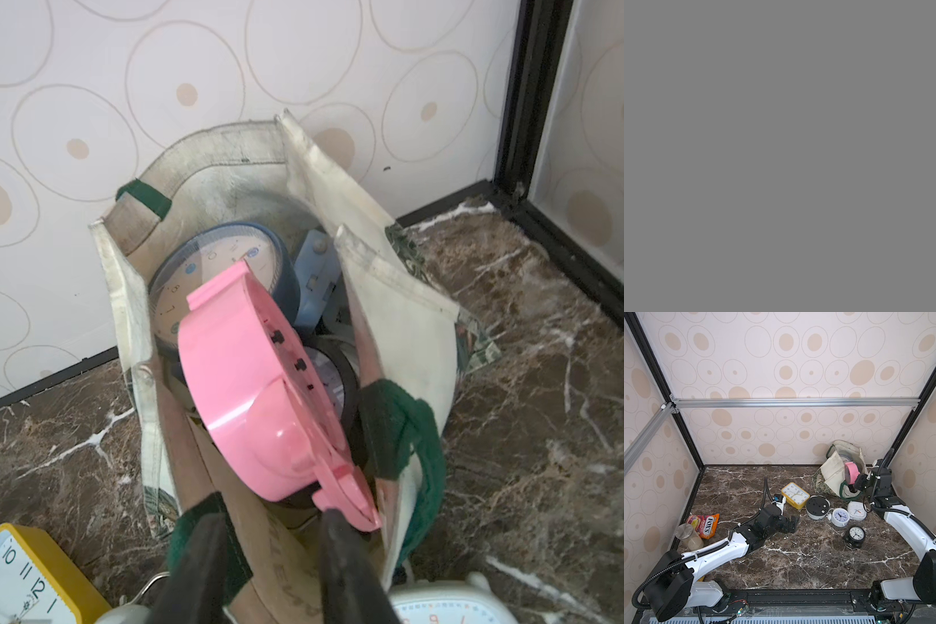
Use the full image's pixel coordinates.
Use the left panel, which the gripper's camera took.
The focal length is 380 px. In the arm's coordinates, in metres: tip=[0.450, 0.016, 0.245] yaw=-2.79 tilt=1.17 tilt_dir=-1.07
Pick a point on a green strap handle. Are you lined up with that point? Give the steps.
Green strap handle: at (408, 443)
Where the gripper would land if lowered vertically: (381, 608)
Offset right in the picture: about 0.037 m
Offset up in the picture: about 0.040 m
Picture right, in the arm's axes = (cos(yaw), sin(yaw)) = (cos(-2.79), sin(-2.79)) = (-0.939, -0.344)
Picture up, in the arm's axes = (-sin(yaw), cos(yaw)) = (0.344, -0.939)
Move = offset right * picture right + offset up * picture up = 0.037 * (-0.939, -0.344) + 0.040 * (0.344, -0.939) = (-0.021, -0.050) m
Goal = tip + move = (0.450, 0.016) + (-0.021, -0.050) = (0.429, -0.034) m
Length of the move = sqrt((-0.021)^2 + (-0.050)^2) = 0.054 m
Lined up (within 0.02 m)? 0.054 >= 0.02, so no
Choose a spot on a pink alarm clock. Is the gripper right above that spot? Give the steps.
Pink alarm clock: at (245, 388)
Where the gripper would land if lowered vertically: (381, 608)
Offset right in the picture: about -0.025 m
Offset up in the picture: about 0.062 m
Picture right, in the arm's axes = (cos(yaw), sin(yaw)) = (cos(-2.79), sin(-2.79)) = (-0.939, -0.344)
Picture up, in the arm's axes = (-sin(yaw), cos(yaw)) = (0.344, -0.939)
Move = offset right * picture right + offset up * picture up = -0.025 * (-0.939, -0.344) + 0.062 * (0.344, -0.939) = (0.045, -0.050) m
Goal = tip + move = (0.450, 0.016) + (0.045, -0.050) = (0.495, -0.034) m
Length of the move = sqrt(0.045^2 + (-0.050)^2) = 0.067 m
Lined up (within 0.02 m)? 0.067 >= 0.02, so no
